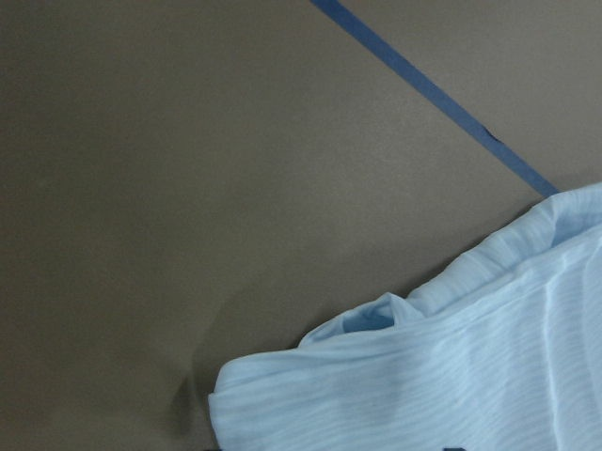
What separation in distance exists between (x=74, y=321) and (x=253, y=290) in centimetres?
6.6

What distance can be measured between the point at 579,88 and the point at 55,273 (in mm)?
300

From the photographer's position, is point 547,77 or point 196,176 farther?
point 547,77

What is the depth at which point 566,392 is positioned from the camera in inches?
9.22

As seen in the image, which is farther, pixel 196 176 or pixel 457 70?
pixel 457 70

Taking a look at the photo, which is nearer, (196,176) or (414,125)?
(196,176)

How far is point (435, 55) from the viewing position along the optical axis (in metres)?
0.224

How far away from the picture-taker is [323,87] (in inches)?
7.86

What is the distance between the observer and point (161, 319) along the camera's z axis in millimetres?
165

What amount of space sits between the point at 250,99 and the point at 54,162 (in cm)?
7.9

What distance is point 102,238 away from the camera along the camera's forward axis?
160 mm

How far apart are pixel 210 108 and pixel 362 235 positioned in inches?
3.43

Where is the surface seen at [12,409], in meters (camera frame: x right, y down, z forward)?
(-0.096, 0.061, 0.145)

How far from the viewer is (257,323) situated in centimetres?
18.0

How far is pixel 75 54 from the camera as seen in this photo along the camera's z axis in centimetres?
16.2

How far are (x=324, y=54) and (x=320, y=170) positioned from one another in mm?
54

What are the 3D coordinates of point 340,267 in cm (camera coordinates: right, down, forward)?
(1.8, 1.8, 19.7)

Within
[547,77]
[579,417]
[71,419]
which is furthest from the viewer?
[547,77]

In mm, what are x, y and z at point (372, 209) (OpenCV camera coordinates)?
(33, -9, 205)

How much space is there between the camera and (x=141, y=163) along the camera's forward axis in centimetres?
16.7

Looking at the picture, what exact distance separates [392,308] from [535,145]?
0.144 metres

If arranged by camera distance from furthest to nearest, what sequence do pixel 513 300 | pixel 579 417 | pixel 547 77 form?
pixel 547 77, pixel 579 417, pixel 513 300

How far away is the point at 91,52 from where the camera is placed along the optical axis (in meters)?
0.164
